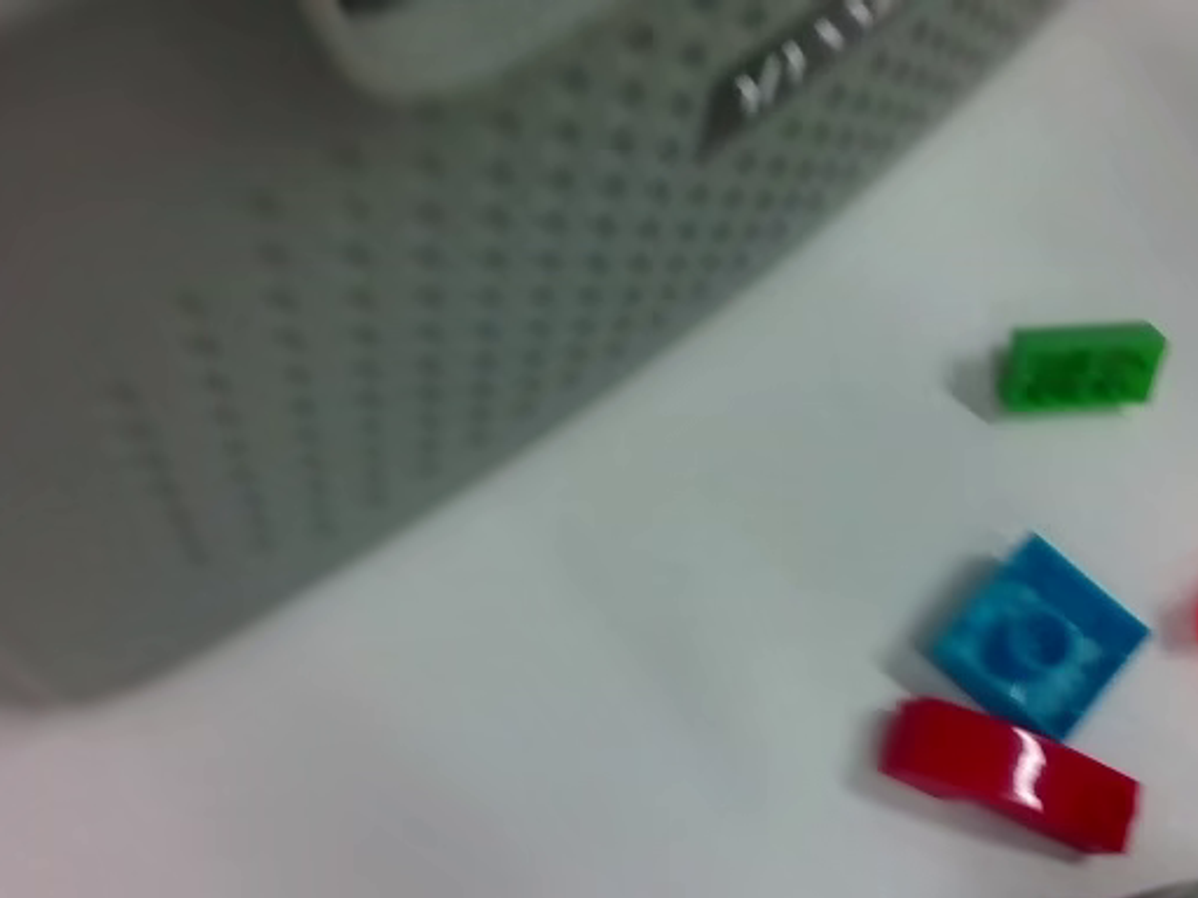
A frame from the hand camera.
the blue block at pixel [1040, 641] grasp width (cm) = 3.1
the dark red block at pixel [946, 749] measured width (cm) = 1.6
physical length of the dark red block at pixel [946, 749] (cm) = 5.0
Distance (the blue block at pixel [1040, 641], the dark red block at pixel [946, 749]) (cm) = 3.1
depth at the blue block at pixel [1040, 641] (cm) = 28.8
